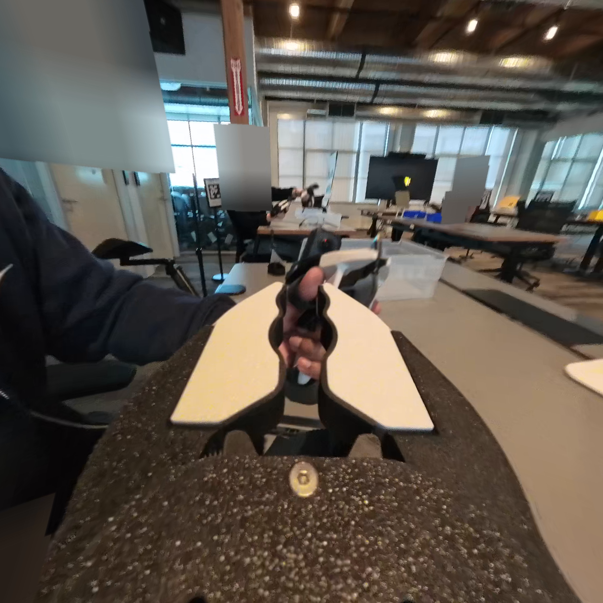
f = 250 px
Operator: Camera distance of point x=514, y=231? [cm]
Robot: About 237.8 centimetres.
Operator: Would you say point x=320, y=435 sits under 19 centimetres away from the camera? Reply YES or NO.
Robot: NO
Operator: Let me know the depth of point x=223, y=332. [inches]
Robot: 3.6 inches from the camera.
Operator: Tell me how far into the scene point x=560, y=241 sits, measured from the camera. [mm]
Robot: That's 2091 millimetres.
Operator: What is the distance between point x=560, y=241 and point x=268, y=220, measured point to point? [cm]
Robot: It comes to 243.7 centimetres.
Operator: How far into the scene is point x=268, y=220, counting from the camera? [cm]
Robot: 222.3 centimetres or so.
